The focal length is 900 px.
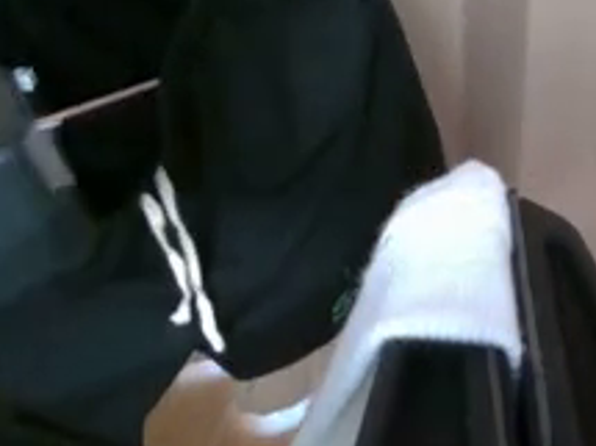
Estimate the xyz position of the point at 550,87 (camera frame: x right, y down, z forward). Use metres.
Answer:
(0.254, -0.137, 0.889)

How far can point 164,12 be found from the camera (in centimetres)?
60.6

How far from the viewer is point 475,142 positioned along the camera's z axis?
3.297 ft

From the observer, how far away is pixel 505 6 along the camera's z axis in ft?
2.83

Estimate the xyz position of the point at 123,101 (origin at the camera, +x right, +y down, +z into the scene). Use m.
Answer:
(-0.111, -0.079, 0.616)

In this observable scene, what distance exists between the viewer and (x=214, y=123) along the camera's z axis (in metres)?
0.64

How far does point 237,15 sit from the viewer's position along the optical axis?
0.60 m

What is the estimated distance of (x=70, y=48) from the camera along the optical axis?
0.60 m

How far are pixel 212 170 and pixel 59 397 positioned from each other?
215mm

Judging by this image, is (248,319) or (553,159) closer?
(248,319)

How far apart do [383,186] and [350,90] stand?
11.0 cm

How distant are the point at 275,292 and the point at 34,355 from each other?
0.635 ft

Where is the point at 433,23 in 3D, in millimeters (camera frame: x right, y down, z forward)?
(143, -207, 939)

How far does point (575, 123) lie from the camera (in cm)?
92.3

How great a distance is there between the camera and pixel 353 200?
72.5 centimetres

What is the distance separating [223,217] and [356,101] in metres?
0.13

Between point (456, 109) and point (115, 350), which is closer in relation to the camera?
point (115, 350)

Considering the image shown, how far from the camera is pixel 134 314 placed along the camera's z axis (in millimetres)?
688

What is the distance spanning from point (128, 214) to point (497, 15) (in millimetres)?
454

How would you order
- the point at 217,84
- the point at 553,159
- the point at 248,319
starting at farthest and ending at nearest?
the point at 553,159 > the point at 248,319 > the point at 217,84

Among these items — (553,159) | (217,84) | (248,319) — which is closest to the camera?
(217,84)

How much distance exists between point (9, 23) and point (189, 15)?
11.1 cm
